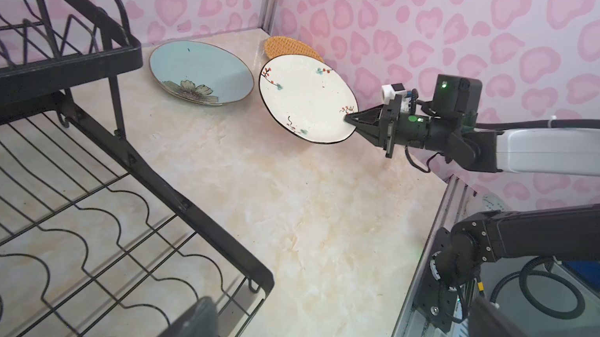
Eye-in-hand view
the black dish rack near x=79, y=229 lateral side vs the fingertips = left
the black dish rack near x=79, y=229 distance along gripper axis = 19.6 centimeters
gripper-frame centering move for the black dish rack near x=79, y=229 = left: 31.6 centimeters / down: 12.6 centimeters
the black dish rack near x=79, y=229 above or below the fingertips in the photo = above
